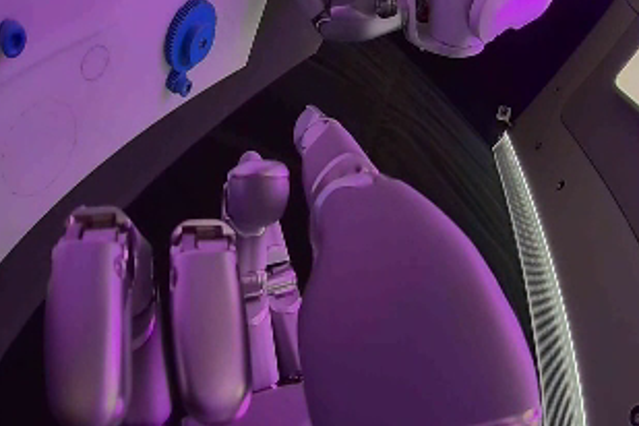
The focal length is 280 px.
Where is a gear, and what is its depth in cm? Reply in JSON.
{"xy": [189, 38], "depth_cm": 21.2}
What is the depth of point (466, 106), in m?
2.534
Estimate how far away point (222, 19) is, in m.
0.266
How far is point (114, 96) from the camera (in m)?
0.182
